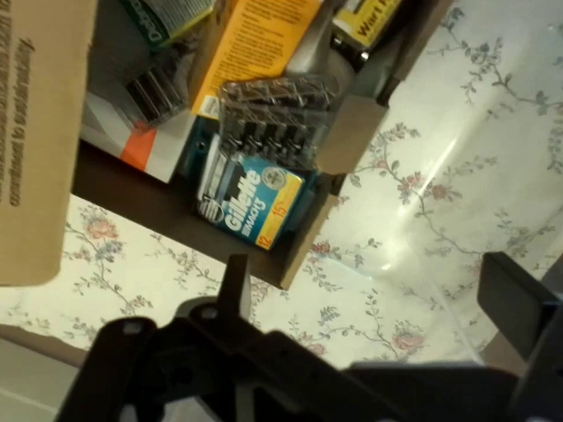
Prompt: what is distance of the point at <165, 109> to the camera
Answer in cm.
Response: 35.8 cm.

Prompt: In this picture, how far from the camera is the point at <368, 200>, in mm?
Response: 412 mm.

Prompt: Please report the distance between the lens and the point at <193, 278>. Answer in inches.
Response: 18.5 in.

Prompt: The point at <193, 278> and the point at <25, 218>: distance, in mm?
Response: 266 mm.

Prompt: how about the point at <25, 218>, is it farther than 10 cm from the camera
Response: Yep.

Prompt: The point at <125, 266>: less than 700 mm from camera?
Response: Yep.

